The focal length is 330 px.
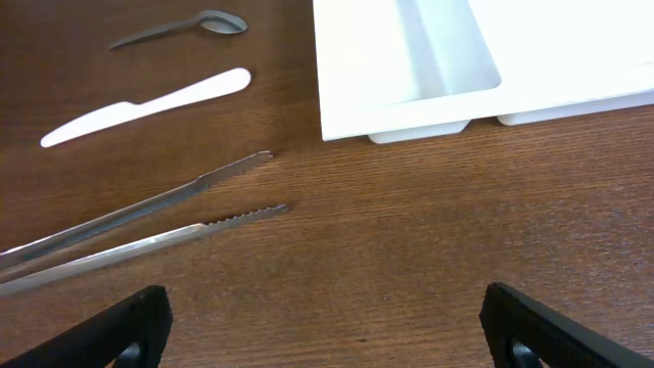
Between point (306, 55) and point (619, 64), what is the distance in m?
0.211

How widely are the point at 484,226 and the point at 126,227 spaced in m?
0.218

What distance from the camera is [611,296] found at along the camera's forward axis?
15.3 centimetres

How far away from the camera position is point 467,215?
18.1 cm

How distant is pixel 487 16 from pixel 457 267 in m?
0.146

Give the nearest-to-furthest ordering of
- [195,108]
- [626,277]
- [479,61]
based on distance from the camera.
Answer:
[626,277], [479,61], [195,108]

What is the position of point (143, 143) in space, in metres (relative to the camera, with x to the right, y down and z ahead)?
(-0.137, -0.031, 0.245)

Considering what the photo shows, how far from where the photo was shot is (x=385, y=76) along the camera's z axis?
0.772ft

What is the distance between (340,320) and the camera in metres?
0.167

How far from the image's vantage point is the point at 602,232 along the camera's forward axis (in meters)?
0.166

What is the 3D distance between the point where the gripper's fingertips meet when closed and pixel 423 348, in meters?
0.088

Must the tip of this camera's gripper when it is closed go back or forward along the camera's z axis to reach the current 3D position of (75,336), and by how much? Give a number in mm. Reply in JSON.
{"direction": "back", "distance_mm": 31}

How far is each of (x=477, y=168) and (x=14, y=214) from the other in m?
0.316

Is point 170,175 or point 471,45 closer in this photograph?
point 471,45

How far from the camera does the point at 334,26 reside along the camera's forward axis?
19.4 cm

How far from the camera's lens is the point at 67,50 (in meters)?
0.318

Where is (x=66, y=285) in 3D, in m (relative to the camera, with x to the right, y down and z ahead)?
(-0.161, 0.062, 0.202)

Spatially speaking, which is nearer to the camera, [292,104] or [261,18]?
[292,104]

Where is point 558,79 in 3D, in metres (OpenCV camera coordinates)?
(0.114, -0.052, 0.163)

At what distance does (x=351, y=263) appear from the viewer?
18.0cm

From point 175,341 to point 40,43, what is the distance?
1.133 ft

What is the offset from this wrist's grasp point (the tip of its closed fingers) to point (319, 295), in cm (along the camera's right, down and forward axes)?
(-0.4, 2.5, 7.9)

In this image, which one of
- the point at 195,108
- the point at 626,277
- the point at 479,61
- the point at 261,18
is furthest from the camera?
the point at 261,18

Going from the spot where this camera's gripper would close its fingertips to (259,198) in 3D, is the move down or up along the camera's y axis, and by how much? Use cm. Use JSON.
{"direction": "up", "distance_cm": 2.5}

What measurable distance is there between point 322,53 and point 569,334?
16.6cm

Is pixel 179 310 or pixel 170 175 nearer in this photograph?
pixel 179 310

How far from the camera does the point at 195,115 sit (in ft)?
0.818
